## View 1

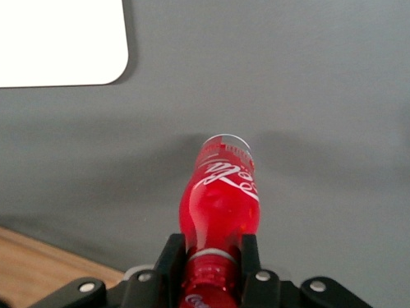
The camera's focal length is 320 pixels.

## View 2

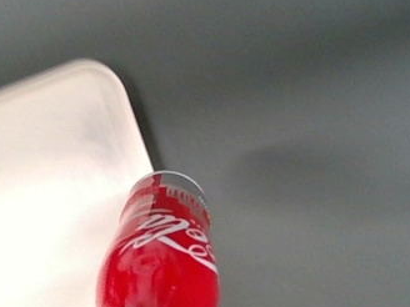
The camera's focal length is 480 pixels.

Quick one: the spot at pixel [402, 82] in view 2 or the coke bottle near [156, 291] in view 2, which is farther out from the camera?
The spot at pixel [402, 82] in view 2
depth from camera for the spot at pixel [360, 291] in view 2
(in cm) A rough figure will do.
About 41cm
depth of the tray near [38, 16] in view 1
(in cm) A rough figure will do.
About 35cm
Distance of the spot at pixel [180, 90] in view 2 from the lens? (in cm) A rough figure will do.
About 40cm
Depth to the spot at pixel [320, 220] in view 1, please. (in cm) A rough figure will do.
About 42cm
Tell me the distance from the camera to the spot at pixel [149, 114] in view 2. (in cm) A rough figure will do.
About 40cm
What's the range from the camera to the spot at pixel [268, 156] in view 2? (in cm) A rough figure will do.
About 40cm
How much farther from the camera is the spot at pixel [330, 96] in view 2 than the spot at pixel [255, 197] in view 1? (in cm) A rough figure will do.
20cm
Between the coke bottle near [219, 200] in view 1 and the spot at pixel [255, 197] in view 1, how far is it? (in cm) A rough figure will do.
About 3cm
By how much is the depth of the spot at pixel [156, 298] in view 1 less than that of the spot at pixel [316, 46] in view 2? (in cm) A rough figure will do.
29cm
